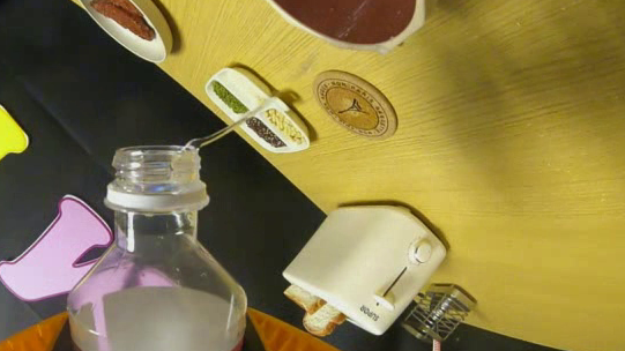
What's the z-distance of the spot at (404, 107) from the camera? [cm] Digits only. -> 34.6
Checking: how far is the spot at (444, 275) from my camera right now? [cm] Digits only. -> 61.1
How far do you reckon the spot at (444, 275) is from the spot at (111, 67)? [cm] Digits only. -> 80.9
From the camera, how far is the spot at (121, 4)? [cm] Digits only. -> 46.0
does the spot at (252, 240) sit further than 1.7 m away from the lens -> No.
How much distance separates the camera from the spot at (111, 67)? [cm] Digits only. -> 69.7
